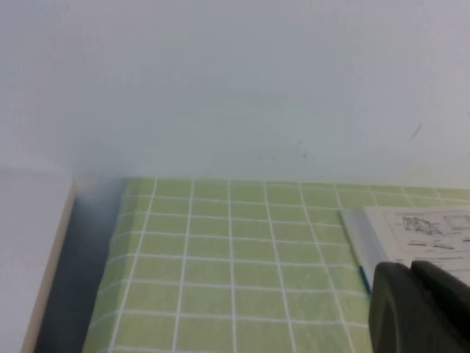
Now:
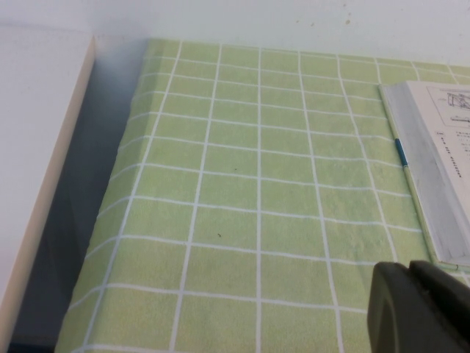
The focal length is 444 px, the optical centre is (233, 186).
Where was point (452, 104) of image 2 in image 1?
[408, 228]
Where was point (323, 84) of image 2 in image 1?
[289, 212]
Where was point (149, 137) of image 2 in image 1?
[126, 281]
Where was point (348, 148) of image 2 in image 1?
[316, 278]
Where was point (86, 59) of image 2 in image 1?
[66, 202]
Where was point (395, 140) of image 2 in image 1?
[359, 267]
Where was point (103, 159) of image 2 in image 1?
[80, 289]
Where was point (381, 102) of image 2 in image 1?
[343, 228]
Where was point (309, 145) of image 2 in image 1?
[279, 278]
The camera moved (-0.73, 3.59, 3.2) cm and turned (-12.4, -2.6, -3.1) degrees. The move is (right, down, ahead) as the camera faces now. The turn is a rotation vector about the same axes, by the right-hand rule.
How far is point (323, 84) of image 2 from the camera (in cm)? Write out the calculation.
In image 1: (289, 212)
Lens distortion: small
Corrected for the turn = (289, 212) rotated by (12.4, 2.6, 3.1) degrees = (311, 119)
Disparity in y = 119 - 84 = 35 px
Pixels from centre = 119 - 186 = -67 px
Depth = (focal length * move down - pixels from centre * move ahead) / disparity = (444 * 3.59 - (-67) * 3.2) / 35 = (1593.96 - (-214.4)) / 35 = 1808.36 / 35 = 51.7 cm
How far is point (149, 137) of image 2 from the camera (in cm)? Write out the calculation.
In image 1: (126, 281)
Lens distortion: small
Corrected for the turn = (126, 281) rotated by (12.4, 2.6, 3.1) degrees = (147, 178)
Disparity in y = 178 - 137 = 41 px
Pixels from centre = 178 - 186 = -8 px
Depth = (focal length * move down - pixels from centre * move ahead) / disparity = (444 * 3.59 - (-8) * 3.2) / 41 = (1593.96 - (-25.6)) / 41 = 1619.56 / 41 = 39.5 cm
